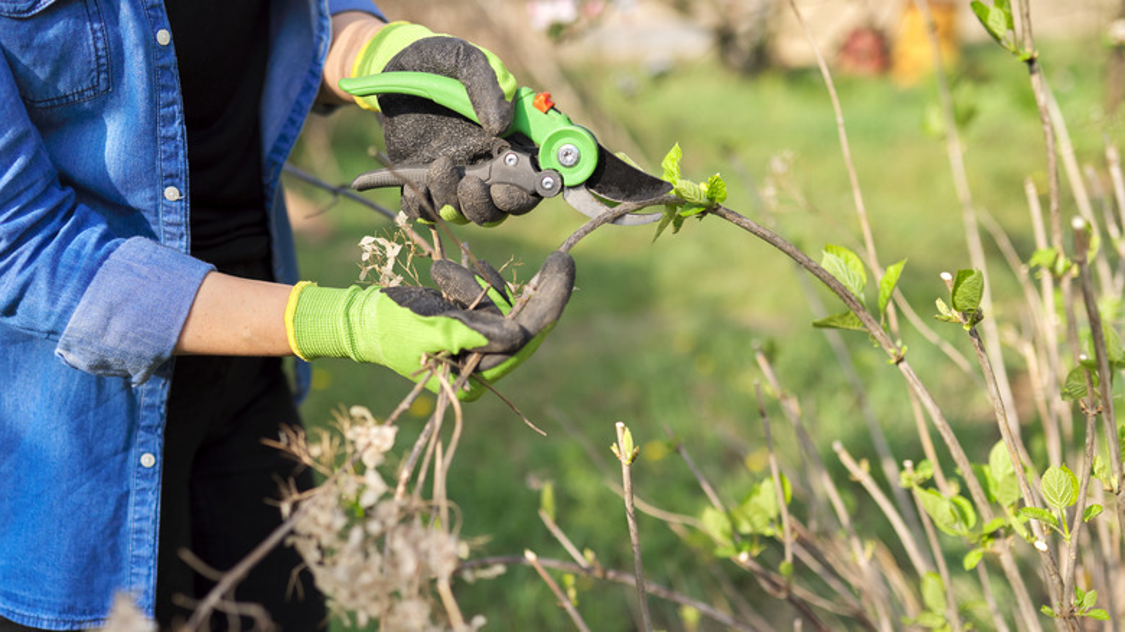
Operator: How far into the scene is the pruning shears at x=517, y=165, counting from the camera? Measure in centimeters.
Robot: 88.5 centimeters
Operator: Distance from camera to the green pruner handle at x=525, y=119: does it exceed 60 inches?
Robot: No
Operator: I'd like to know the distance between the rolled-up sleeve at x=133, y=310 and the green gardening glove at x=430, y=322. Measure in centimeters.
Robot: 17.5 centimeters
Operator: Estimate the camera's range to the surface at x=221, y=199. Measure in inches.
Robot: 37.5 inches
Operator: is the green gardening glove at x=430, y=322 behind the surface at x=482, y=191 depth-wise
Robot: No
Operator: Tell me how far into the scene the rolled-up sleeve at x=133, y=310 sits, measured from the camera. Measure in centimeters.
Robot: 78.0 centimeters
